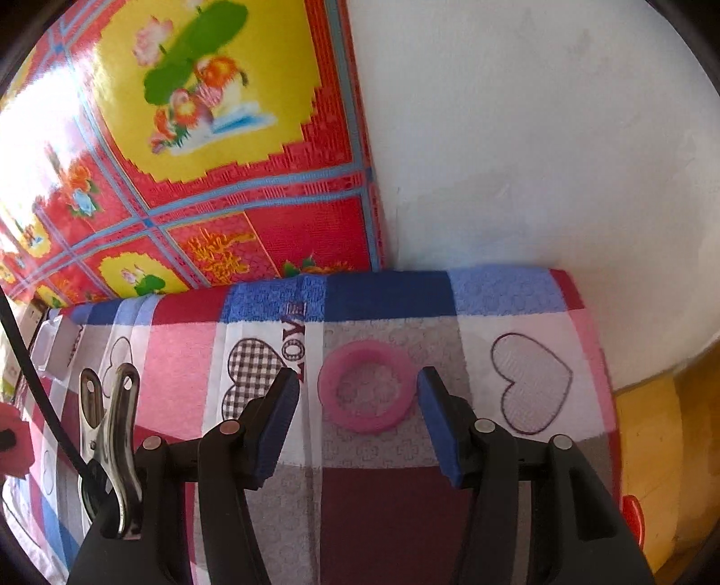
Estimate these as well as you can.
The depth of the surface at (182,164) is 10.5 cm.
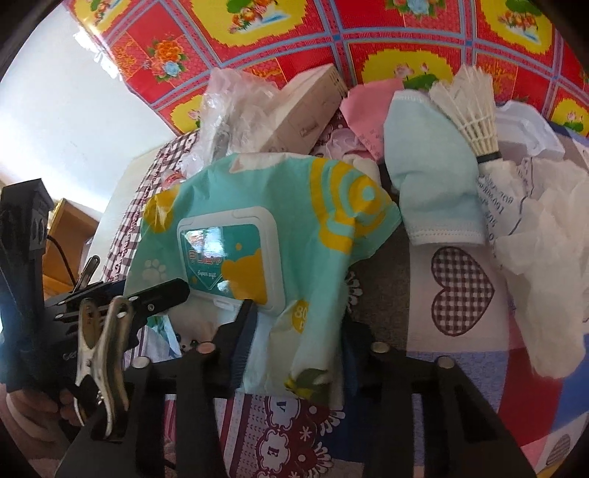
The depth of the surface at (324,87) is 17.7 cm.
